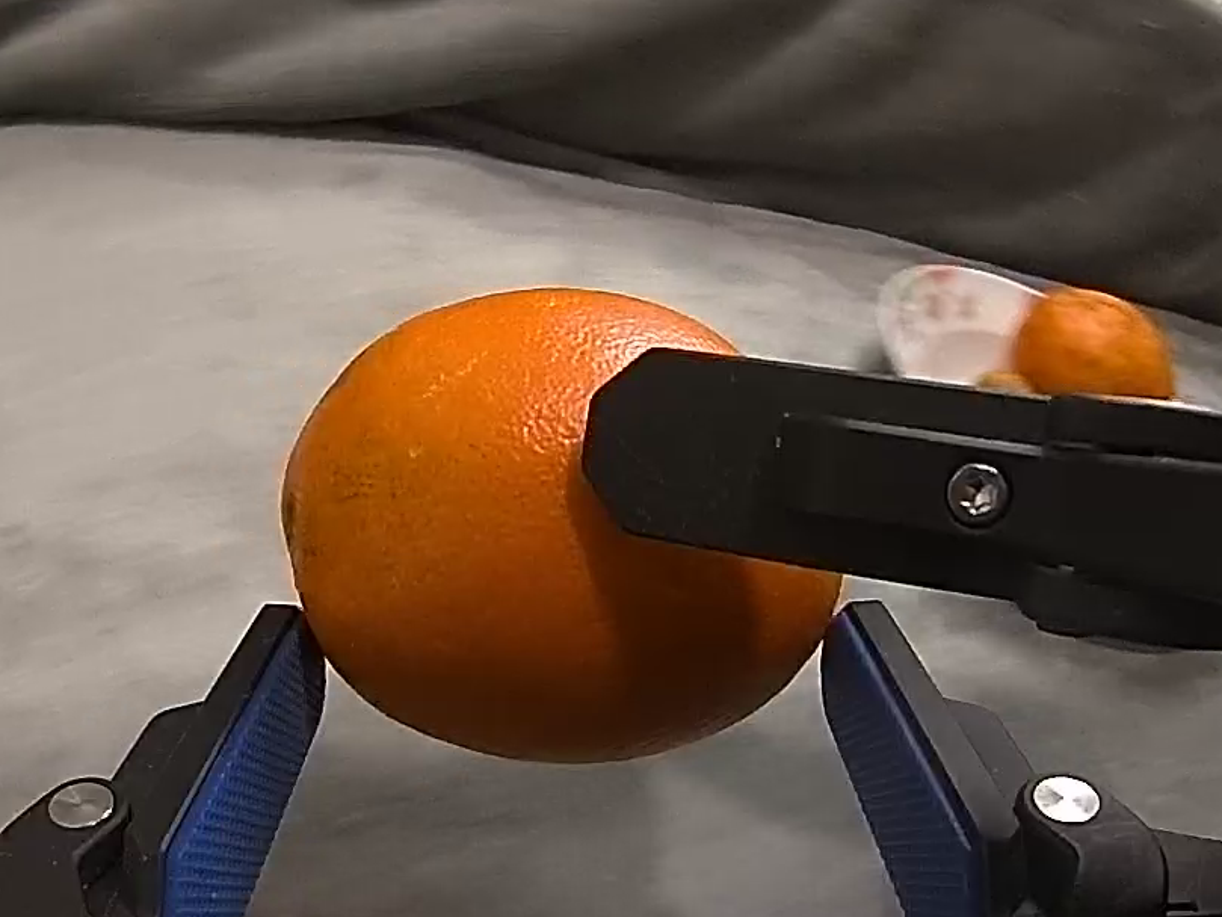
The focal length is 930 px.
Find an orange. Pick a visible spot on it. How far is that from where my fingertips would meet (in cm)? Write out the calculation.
Where the fingertips would meet: at (571, 618), depth ≈ 13.1 cm
Orange: at (470, 588), depth ≈ 9.8 cm
Ahead = object depth − fingertip depth = 9.8 − 13.1 = -3.3 cm
Right of the fingertips ≈ -1.1 cm
Down from the fingertips ≈ -1.2 cm
Total distance = √(ahead² + right² + down²) = √((-3.3)² + (-1.1)² + (-1.2)²) = 3.7 cm
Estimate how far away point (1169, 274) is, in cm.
49.7
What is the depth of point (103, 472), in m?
0.201
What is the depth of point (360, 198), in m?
0.324
